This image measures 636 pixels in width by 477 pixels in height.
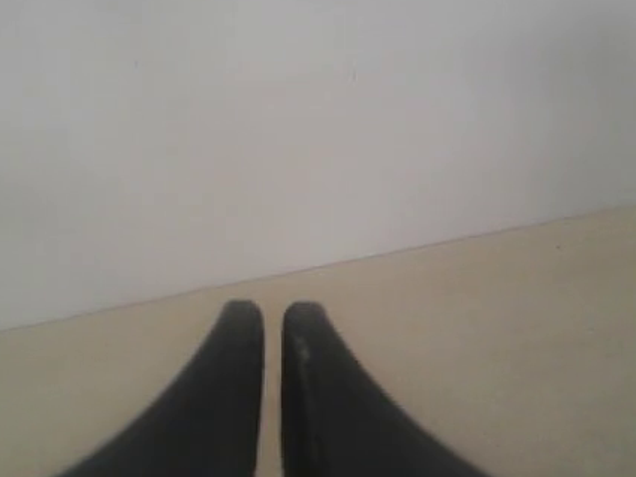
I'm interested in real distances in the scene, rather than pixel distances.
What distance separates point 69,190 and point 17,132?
0.206 ft

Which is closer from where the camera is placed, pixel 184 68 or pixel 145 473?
pixel 145 473

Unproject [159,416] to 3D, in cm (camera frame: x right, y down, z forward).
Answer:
(-1.8, 2.0, 8.4)

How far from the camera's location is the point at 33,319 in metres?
0.665

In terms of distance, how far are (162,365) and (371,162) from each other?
0.236 m

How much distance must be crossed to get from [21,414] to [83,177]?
0.620 ft

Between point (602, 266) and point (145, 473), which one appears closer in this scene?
point (145, 473)

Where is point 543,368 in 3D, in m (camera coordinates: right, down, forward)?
(0.145, 0.083, 0.493)

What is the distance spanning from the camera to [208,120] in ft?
1.903

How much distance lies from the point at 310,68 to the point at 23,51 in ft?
0.714

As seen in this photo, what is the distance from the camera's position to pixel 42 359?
2.071ft

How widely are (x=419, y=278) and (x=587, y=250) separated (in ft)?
0.450

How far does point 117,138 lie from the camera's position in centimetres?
58.1

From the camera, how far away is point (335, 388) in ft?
0.298

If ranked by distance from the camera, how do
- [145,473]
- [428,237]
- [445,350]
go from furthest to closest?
1. [428,237]
2. [445,350]
3. [145,473]

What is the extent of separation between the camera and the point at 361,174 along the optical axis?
0.620 m

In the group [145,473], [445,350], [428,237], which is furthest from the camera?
[428,237]

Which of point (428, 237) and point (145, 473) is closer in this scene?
point (145, 473)

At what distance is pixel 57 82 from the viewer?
1.814 feet

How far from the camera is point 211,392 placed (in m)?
0.091

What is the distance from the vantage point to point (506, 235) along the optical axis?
67.5cm

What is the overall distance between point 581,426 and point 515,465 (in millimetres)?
48

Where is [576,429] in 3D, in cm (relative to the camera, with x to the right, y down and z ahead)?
(14.6, 10.7, 43.7)
